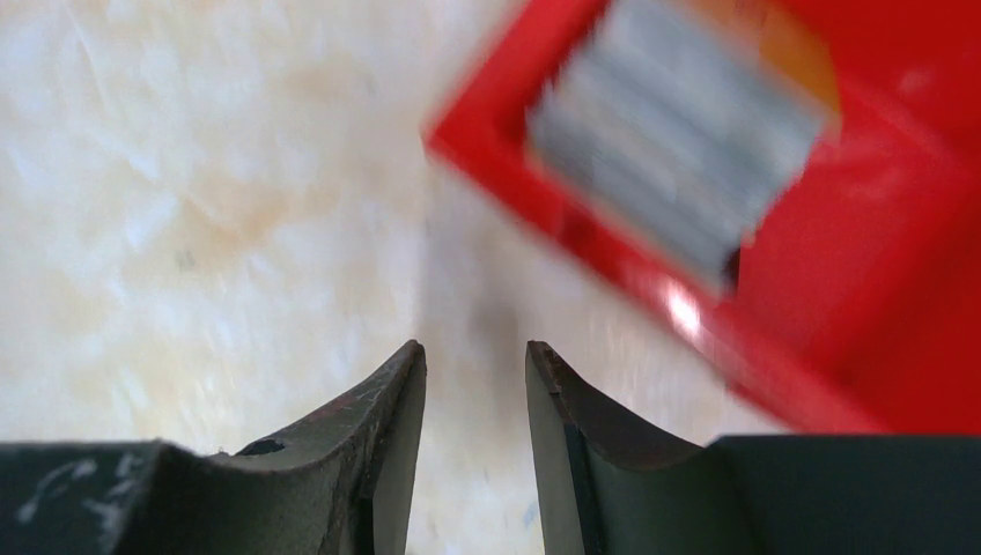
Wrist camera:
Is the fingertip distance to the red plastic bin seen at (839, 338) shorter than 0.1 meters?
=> No
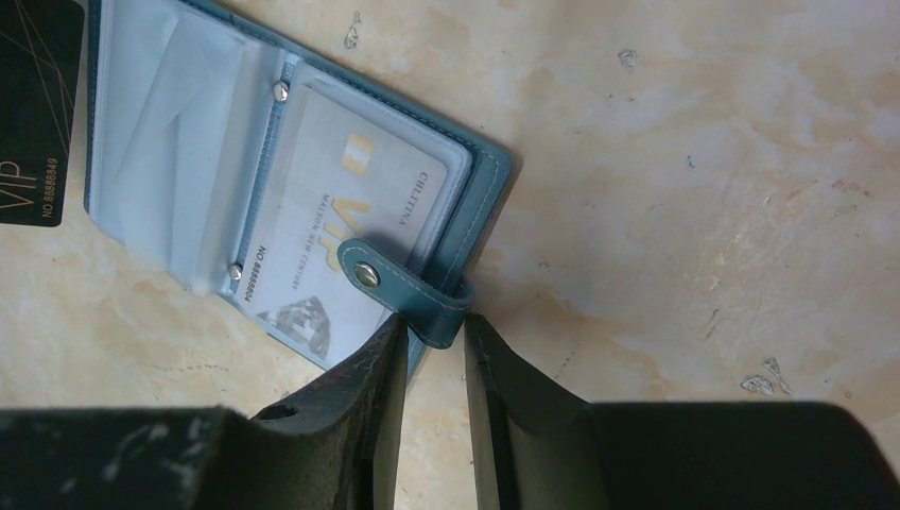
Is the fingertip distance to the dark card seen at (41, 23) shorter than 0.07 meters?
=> No
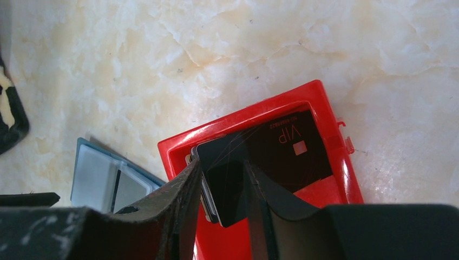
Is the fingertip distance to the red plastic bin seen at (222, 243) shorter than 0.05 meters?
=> No
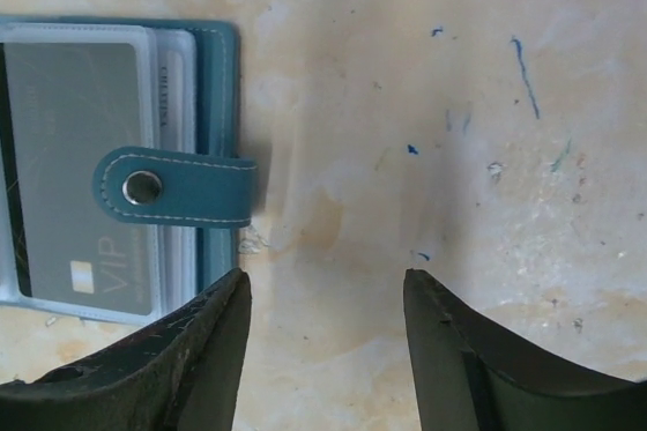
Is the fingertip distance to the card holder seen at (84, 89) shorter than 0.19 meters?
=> Yes
